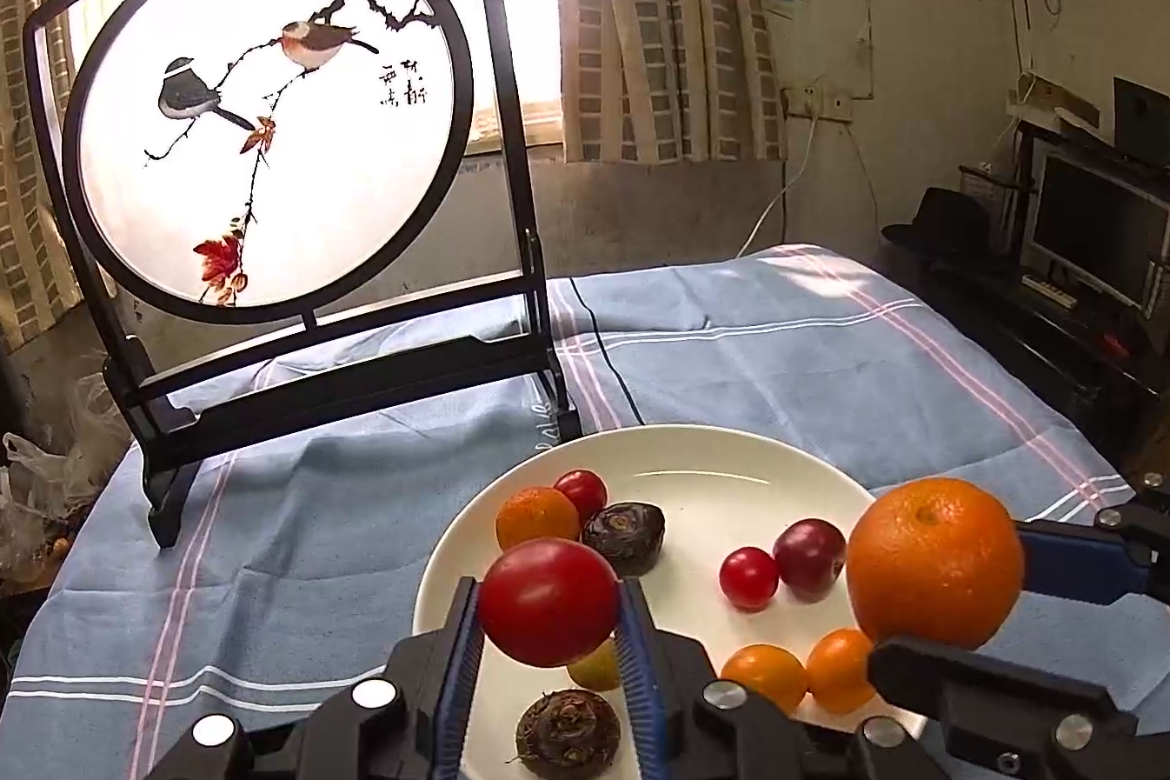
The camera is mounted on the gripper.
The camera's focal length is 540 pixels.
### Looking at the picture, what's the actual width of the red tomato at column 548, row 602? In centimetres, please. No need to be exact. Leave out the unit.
3

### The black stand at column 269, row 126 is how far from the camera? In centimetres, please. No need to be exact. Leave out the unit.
27

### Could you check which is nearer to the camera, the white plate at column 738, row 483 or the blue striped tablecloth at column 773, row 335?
white plate

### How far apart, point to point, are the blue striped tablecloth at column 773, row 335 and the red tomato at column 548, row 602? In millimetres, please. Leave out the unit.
463

